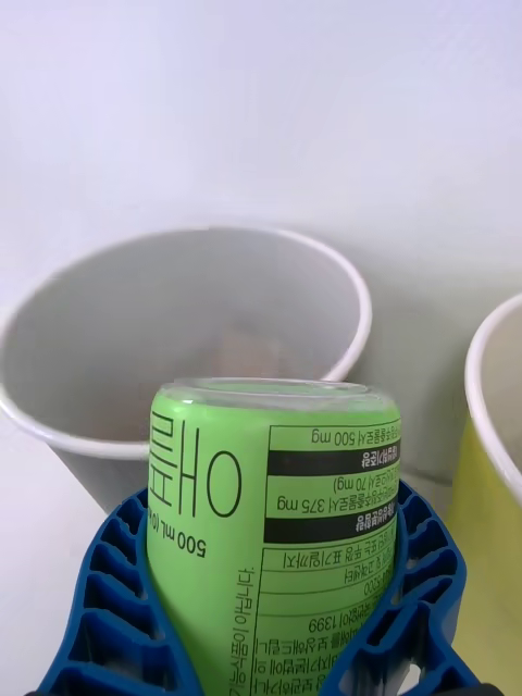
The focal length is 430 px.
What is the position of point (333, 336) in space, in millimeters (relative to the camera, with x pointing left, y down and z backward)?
(-49, -8, -283)

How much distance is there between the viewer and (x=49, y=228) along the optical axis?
41.7 centimetres

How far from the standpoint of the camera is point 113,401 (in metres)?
0.319

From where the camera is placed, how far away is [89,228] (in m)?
0.393

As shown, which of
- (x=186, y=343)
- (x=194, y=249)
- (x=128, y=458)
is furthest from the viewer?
(x=186, y=343)

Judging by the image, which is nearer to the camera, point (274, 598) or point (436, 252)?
point (274, 598)

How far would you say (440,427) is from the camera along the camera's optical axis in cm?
34.6

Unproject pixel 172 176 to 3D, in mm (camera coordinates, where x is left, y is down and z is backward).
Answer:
(66, -131, -324)

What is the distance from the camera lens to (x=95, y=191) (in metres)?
0.366

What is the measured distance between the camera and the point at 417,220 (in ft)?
0.844

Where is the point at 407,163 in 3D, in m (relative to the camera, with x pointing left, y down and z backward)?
(-0.085, -0.106, -0.243)

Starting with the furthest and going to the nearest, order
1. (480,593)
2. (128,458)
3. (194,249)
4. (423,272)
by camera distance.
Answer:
1. (194,249)
2. (423,272)
3. (480,593)
4. (128,458)

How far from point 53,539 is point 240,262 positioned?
290 millimetres

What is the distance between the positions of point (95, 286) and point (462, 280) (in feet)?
0.797

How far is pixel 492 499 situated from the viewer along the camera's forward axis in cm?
16.0

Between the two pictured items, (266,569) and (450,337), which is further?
(450,337)

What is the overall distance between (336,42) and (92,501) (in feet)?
1.324

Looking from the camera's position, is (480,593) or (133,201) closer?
(480,593)

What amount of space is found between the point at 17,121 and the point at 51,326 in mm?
215

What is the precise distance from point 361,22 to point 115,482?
26.2 centimetres

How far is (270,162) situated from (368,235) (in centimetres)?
8.2

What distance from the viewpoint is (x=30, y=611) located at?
328mm

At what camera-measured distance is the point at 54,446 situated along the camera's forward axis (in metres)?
0.177
